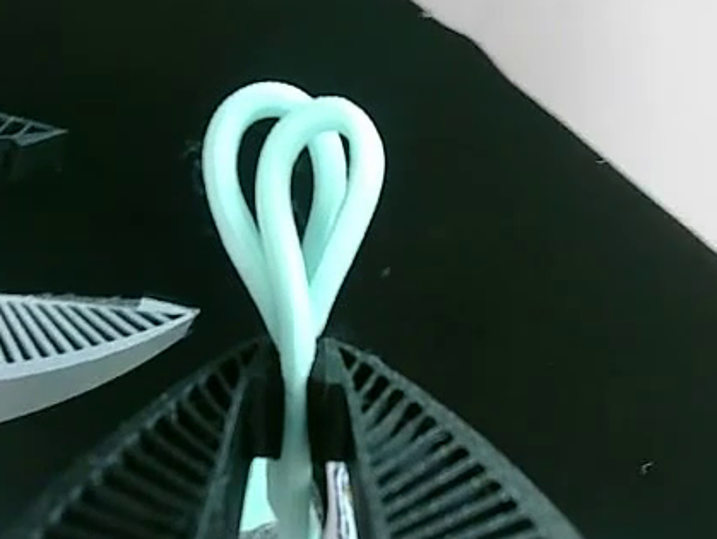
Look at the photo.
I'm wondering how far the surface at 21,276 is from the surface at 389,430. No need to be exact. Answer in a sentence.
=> Measured point to point, the surface at 389,430 and the surface at 21,276 are 0.40 meters apart.
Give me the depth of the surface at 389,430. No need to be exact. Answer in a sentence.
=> The depth of the surface at 389,430 is 0.11 meters.
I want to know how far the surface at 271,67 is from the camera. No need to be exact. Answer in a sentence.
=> The distance between the lens and the surface at 271,67 is 0.60 meters.
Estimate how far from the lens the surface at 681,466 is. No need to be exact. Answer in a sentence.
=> The z-distance from the camera to the surface at 681,466 is 0.46 meters.
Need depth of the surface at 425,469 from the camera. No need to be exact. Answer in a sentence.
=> The picture puts the surface at 425,469 at a depth of 0.10 meters.
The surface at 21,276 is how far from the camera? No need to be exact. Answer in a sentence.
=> The distance between the lens and the surface at 21,276 is 0.45 meters.
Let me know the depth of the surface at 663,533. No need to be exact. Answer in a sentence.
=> The surface at 663,533 has a depth from the camera of 0.44 meters.
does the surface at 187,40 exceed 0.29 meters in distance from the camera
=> yes
